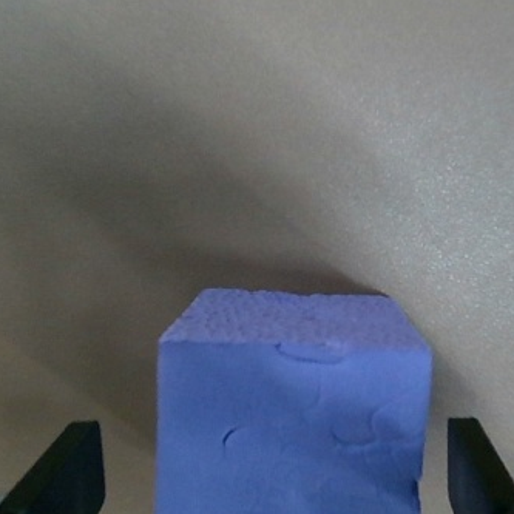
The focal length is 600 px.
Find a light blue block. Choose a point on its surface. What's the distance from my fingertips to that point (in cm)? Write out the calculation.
Where the fingertips would meet: pixel (276, 428), depth ≈ 16.4 cm
Light blue block: pixel (292, 397), depth ≈ 11.9 cm
Forward = object depth − fingertip depth = 11.9 − 16.4 = -4.5 cm
Right of the fingertips ≈ 0.6 cm
Down from the fingertips ≈ -2.3 cm
Straight-line distance = √(forward² + right² + down²) = √((-4.5)² + 0.6² + (-2.3)²) = 5.1 cm
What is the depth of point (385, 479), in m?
0.119
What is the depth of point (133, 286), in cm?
17.8
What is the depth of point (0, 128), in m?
0.175
